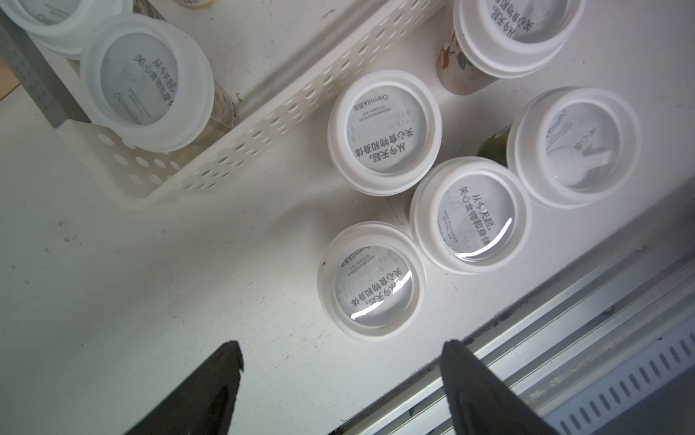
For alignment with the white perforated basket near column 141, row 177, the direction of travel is left.
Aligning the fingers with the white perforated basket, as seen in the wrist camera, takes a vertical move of 4 centimetres up.
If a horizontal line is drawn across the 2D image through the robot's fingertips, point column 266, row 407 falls below it.
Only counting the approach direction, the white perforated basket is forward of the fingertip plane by 9 centimetres.
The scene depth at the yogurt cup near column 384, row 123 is 15 centimetres.
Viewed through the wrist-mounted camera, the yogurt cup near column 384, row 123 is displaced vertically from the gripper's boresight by 7 centimetres up.
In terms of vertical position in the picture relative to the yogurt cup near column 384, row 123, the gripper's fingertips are further down.
